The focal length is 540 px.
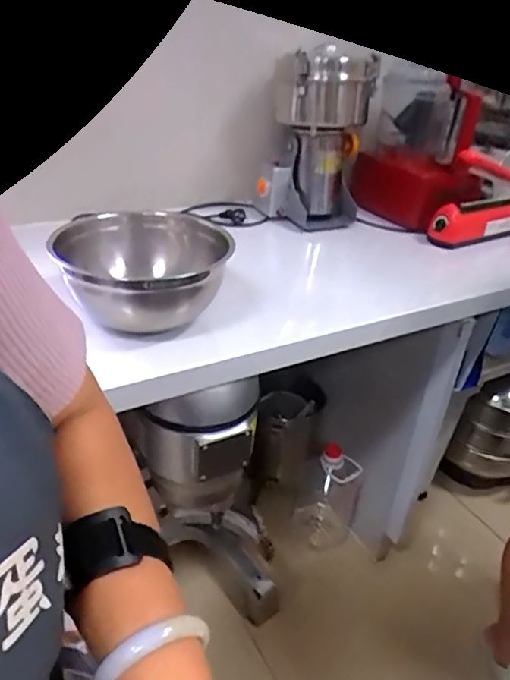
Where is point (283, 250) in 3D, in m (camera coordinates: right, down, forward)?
(0.071, -0.224, 1.354)

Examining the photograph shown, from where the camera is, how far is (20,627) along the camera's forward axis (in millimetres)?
224

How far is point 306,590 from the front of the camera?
1528 millimetres

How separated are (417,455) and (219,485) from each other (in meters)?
0.68

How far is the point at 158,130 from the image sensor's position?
56.06 inches

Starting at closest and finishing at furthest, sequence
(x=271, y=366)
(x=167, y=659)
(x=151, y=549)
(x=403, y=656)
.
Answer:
(x=167, y=659), (x=151, y=549), (x=271, y=366), (x=403, y=656)

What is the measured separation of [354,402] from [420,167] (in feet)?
2.17

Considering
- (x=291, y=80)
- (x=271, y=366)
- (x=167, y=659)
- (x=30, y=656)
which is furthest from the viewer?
(x=291, y=80)

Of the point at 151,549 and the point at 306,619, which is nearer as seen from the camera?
the point at 151,549

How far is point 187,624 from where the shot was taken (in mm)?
298

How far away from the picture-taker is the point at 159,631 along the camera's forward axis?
0.963 ft

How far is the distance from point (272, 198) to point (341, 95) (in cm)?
28.6

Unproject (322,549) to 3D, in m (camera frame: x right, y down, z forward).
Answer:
(0.202, 0.622, 1.617)

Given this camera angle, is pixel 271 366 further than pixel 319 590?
No

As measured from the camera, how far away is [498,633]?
1.30 metres

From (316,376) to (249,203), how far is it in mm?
581

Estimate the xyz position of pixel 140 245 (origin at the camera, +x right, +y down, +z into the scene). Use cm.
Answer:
(-18.1, -14.9, 85.7)

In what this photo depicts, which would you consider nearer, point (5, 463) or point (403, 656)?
point (5, 463)

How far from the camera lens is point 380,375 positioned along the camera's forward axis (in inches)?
57.53

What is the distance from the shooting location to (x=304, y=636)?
1.42 m

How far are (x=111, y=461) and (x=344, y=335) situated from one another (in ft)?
1.53

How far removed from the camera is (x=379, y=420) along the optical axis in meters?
1.49

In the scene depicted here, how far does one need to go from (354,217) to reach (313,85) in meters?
0.32
